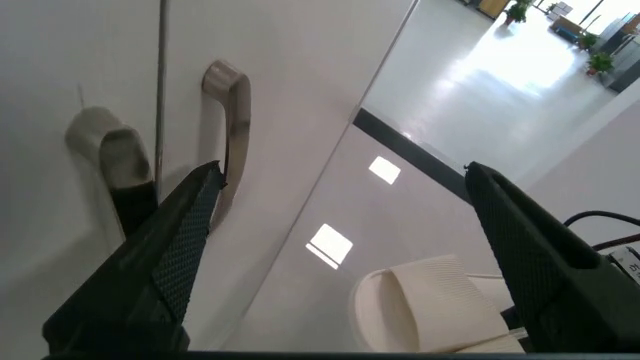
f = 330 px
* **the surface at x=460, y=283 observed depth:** 29.0 centimeters.
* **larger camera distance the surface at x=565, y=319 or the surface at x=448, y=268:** The surface at x=448, y=268.
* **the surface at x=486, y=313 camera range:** 27.2 centimeters.
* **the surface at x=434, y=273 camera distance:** 29.7 centimeters.
